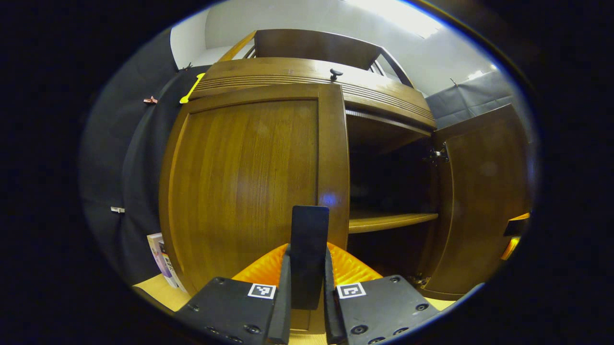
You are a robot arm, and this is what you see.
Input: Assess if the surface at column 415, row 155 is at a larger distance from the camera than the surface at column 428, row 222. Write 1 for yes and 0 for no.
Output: 1
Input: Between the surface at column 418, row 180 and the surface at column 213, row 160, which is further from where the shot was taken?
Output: The surface at column 418, row 180
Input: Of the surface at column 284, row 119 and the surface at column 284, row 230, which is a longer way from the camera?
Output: The surface at column 284, row 119
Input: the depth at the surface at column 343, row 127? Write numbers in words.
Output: Eighteen centimetres
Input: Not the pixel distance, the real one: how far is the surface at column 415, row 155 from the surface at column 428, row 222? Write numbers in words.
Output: Twenty-one centimetres
